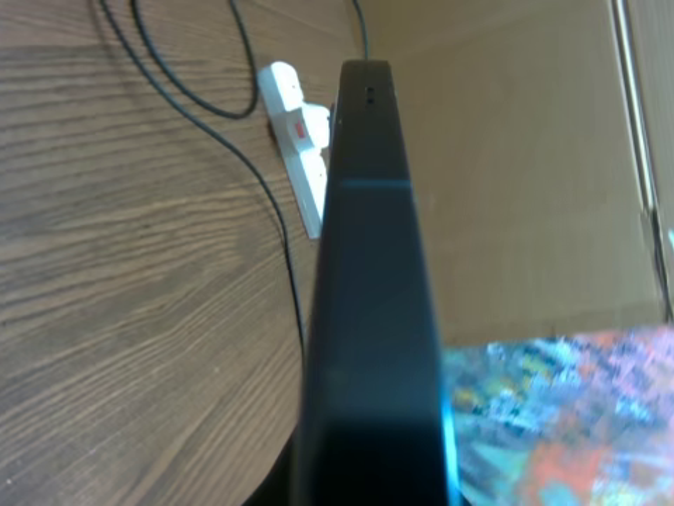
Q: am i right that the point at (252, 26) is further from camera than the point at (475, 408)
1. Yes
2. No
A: 2. No
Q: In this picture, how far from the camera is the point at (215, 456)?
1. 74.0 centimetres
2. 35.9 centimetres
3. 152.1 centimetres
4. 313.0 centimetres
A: 2. 35.9 centimetres
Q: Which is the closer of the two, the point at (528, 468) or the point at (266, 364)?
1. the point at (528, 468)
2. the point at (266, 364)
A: 2. the point at (266, 364)
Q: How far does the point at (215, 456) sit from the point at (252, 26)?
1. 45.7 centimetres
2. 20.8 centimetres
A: 1. 45.7 centimetres
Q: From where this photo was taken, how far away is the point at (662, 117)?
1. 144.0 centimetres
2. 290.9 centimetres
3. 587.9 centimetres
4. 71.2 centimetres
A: 4. 71.2 centimetres
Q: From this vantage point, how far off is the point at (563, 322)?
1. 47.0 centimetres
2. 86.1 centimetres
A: 2. 86.1 centimetres
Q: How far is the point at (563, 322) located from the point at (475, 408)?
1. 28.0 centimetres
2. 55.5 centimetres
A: 1. 28.0 centimetres
